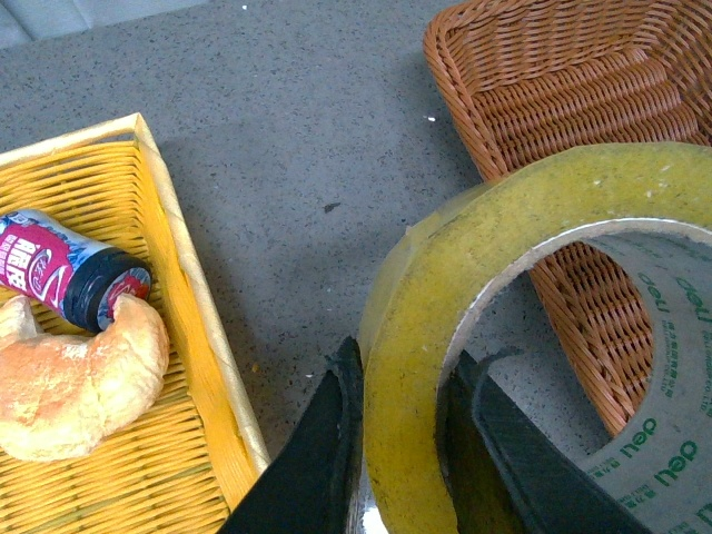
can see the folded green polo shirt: N.
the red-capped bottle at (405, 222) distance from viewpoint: Not in view.
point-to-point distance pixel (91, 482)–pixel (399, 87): 33.5 centimeters.
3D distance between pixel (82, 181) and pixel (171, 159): 6.9 centimeters.
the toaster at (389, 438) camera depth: No toaster visible.
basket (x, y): (555, 67)
